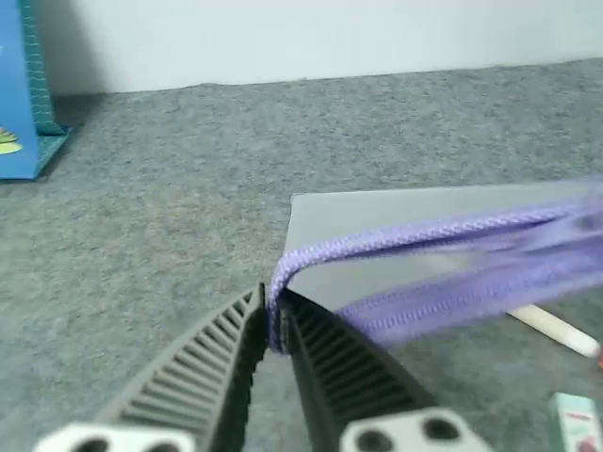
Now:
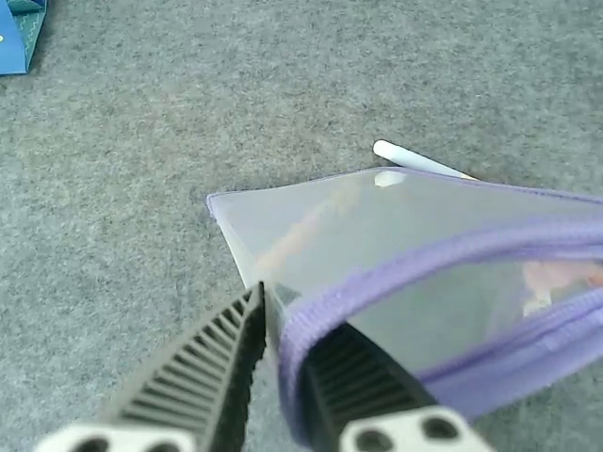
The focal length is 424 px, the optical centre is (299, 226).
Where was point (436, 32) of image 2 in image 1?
[423, 159]
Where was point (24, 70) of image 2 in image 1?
[31, 176]
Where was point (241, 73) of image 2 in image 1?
[239, 186]
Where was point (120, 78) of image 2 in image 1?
[122, 187]
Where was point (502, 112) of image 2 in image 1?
hidden
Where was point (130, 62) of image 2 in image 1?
[135, 175]
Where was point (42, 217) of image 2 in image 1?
[6, 309]
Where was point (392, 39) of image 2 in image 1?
[382, 163]
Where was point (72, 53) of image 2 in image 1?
[82, 167]
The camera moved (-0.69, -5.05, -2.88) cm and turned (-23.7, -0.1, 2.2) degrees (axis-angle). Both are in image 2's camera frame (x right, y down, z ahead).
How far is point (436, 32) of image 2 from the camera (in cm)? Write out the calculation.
Match in image 1: (423, 159)
Lens distortion: small
Without the rotation = (423, 159) rotated by (23.7, 0.1, -2.2) degrees = (439, -52)
Shift in y = -52 - 32 = -84 px
Pixels from centre = -52 - 226 = -278 px
Depth = (focal length * move down - pixels from centre * move ahead) / shift = (424 * (-5.05) - (-278) * (-2.88)) / (-84) = (-2141.2 - 800.64) / (-84) = -2941.84 / (-84) = 35.0 cm
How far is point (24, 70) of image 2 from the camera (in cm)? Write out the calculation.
Match in image 1: (31, 176)
Lens distortion: small
Without the rotation = (31, 176) rotated by (23.7, 0.1, -2.2) degrees = (-12, -10)
Shift in y = -10 - 70 = -80 px
Pixels from centre = -10 - 226 = -236 px
Depth = (focal length * move down - pixels from centre * move ahead) / shift = (424 * (-5.05) - (-236) * (-2.88)) / (-80) = (-2141.2 - 679.68) / (-80) = -2820.88 / (-80) = 35.3 cm
